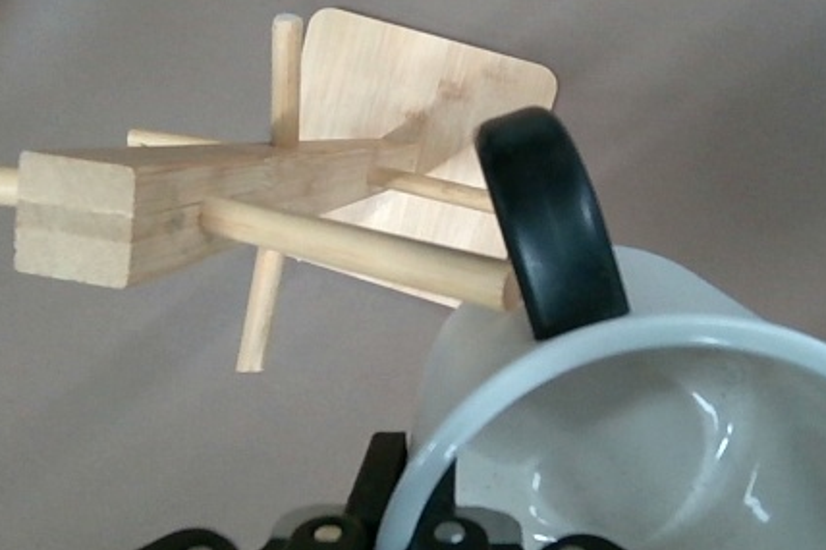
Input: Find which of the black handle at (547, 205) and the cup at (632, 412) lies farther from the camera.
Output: cup
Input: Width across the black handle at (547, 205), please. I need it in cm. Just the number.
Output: 1.6
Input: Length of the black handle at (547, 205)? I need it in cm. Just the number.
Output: 3.7
